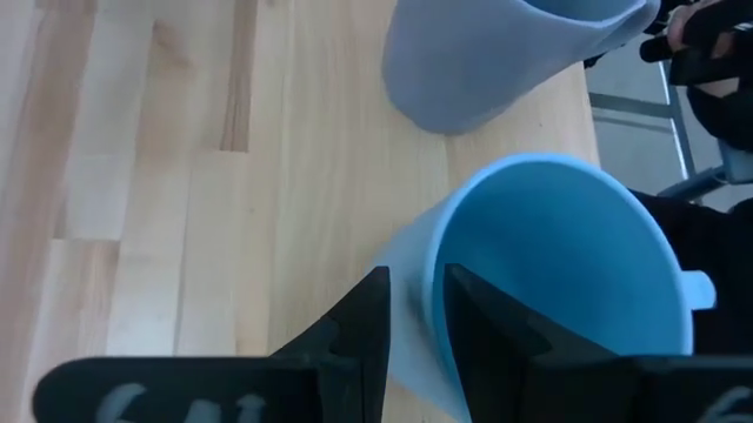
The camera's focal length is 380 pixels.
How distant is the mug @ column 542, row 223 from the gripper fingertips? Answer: about 6.0 cm
